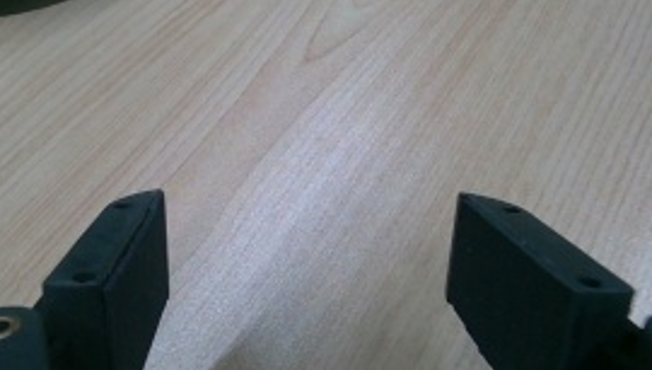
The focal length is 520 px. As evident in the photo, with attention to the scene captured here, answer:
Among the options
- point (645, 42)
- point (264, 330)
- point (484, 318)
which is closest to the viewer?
point (484, 318)

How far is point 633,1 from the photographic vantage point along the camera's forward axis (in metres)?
0.18

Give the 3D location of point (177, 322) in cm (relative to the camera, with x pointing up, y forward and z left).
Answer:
(-3.3, 12.0, 3.5)

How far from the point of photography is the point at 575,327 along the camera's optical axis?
7.0 cm

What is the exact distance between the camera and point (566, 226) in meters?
0.13

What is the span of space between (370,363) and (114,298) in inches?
2.55

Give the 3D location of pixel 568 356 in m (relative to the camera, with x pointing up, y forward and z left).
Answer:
(-0.022, 0.071, -0.031)

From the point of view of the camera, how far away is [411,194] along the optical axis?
14.0 centimetres

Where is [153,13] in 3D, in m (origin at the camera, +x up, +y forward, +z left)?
(0.065, 0.192, 0.065)

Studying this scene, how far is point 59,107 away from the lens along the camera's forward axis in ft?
0.54

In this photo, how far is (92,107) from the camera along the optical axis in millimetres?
163

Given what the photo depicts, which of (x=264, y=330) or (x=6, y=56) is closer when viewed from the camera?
(x=264, y=330)

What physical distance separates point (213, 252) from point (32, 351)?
2.92 inches

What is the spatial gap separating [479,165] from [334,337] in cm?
6.1

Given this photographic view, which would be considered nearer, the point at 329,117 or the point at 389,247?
the point at 389,247

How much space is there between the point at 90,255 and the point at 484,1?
0.524 ft

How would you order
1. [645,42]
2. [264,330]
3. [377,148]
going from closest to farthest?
[264,330] → [377,148] → [645,42]

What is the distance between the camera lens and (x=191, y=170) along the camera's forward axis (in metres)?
0.15

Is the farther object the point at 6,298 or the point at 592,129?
the point at 592,129

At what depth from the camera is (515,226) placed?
0.09m

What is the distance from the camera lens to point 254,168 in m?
0.15

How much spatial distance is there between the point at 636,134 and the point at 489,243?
0.09m

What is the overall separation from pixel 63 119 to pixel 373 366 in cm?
12.2
